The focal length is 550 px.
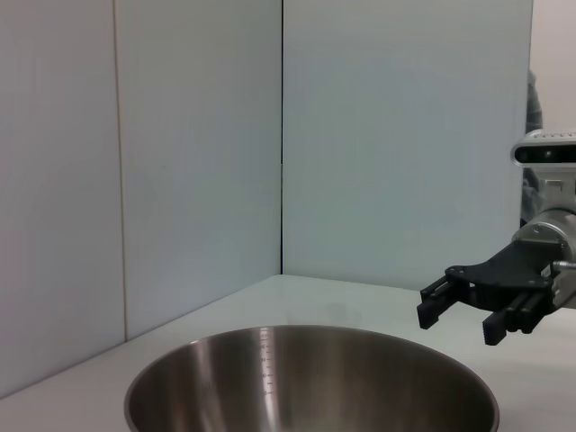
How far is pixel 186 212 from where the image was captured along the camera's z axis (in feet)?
2.452

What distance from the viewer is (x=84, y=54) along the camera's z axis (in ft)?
1.874

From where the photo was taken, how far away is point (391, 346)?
412mm

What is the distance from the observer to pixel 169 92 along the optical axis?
697mm

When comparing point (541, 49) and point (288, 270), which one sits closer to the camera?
point (288, 270)

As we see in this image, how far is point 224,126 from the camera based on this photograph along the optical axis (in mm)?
812

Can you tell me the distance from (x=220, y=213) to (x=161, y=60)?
0.242m

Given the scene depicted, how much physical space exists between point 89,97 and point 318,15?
1.586 feet

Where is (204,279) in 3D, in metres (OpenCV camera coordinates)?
(-0.112, 0.089, 0.797)

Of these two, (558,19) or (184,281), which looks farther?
(558,19)

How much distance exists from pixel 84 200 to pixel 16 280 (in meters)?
0.109

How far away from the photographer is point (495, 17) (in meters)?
0.802

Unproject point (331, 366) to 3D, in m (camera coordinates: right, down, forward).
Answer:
(0.039, 0.116, 0.429)

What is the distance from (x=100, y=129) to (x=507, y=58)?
57.7 cm

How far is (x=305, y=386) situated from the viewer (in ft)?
1.400

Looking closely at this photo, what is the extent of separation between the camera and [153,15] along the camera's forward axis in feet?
2.167

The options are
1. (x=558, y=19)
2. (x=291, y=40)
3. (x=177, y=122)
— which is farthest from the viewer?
(x=558, y=19)

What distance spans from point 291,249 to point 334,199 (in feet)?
0.420

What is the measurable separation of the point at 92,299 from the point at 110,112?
0.208 meters

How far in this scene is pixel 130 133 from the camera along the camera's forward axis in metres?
0.641

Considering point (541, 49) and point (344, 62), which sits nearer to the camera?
point (344, 62)

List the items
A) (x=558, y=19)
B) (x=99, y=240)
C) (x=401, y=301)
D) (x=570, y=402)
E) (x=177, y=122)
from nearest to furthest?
(x=570, y=402)
(x=99, y=240)
(x=177, y=122)
(x=401, y=301)
(x=558, y=19)

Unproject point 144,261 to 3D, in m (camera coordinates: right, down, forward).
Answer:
(-0.169, 0.053, 0.678)
